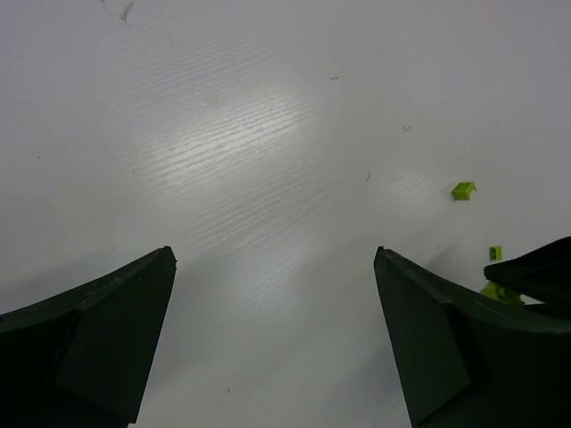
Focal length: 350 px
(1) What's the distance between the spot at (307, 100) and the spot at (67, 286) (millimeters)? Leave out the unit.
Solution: 207
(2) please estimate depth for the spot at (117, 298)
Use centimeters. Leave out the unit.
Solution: 10.0
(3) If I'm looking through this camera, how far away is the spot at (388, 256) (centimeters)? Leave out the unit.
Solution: 13.4
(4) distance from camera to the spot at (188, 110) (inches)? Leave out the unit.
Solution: 9.1
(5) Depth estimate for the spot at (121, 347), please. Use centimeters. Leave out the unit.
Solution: 10.3
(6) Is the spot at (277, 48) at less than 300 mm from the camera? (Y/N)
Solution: Y
